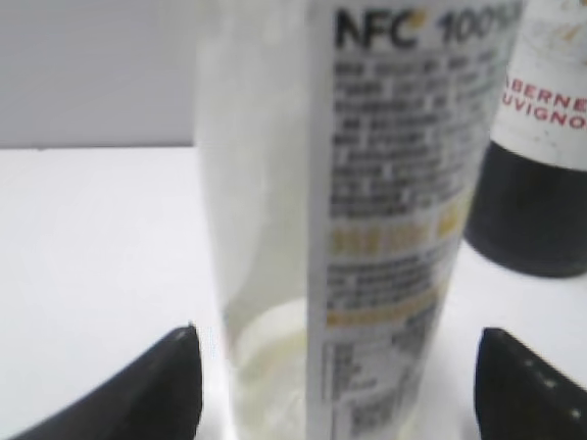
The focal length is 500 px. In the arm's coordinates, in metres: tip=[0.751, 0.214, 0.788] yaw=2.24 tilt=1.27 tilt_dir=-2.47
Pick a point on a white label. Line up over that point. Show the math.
White label: at (577, 102)
Where the gripper would land: (335, 437)
Error right in the picture ≈ 0.071 m
Error up in the picture ≈ 0.071 m
Picture right, in the arm's axes = (cos(yaw), sin(yaw)) = (cos(2.24), sin(2.24)) = (-0.620, 0.784)
Picture up, in the arm's axes = (-sin(yaw), cos(yaw)) = (-0.784, -0.620)
Move = error right × picture right + error up × picture up = 0.071 × (-0.620, 0.784) + 0.071 × (-0.784, -0.620) = (-0.100, 0.012) m
Goal = tip + move = (0.751, 0.214) + (-0.100, 0.012) = (0.651, 0.226) m
Length of the move = √((-0.100)² + 0.012²) = 0.101 m
Lined up before the move (within 0.02 m)? 0.101 ≥ 0.02, so no
